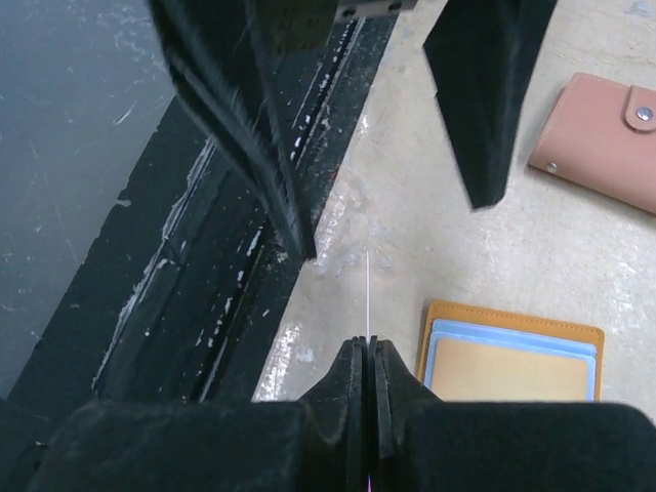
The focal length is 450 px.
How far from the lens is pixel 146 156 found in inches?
13.73

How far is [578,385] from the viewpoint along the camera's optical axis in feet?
0.77

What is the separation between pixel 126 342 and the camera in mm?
303

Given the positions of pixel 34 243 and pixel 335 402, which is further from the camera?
pixel 34 243

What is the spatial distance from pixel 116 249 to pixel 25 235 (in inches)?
2.97

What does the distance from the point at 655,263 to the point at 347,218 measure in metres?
0.20

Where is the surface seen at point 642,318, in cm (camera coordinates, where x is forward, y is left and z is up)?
(24.6, -18.8, -4.3)

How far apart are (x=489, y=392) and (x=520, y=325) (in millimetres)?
44

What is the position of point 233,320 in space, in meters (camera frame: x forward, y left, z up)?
(0.300, 0.061, -0.049)

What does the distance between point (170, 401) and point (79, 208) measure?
0.16 meters

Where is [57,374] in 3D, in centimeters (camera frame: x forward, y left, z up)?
(30.2, 17.2, -8.3)

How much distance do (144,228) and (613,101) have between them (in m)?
0.33

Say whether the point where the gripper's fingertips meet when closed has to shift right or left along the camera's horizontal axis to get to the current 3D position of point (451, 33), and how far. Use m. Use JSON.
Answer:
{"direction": "right", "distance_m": 0.032}

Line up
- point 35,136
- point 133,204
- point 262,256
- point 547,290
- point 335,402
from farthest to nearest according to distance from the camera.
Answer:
point 35,136 → point 133,204 → point 262,256 → point 547,290 → point 335,402

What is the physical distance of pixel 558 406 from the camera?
0.107ft

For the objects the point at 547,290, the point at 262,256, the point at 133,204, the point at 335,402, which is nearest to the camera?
the point at 335,402

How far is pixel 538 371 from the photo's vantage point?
0.788 ft

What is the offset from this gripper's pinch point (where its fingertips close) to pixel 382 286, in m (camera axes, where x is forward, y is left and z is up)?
(0.141, -0.022, 0.011)

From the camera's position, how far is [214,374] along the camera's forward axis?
11.43 inches

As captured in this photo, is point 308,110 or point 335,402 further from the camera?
point 308,110

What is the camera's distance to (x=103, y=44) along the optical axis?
39.9cm

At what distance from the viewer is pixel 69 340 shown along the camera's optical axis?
30.9 centimetres

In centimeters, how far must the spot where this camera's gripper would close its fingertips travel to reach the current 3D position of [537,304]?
16.5

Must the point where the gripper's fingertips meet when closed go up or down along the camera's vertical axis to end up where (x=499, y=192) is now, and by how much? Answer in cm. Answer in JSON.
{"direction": "up", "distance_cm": 5.9}

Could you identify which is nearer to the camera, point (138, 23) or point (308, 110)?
point (308, 110)

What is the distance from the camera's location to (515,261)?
0.27 meters

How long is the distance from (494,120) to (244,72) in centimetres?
8.8
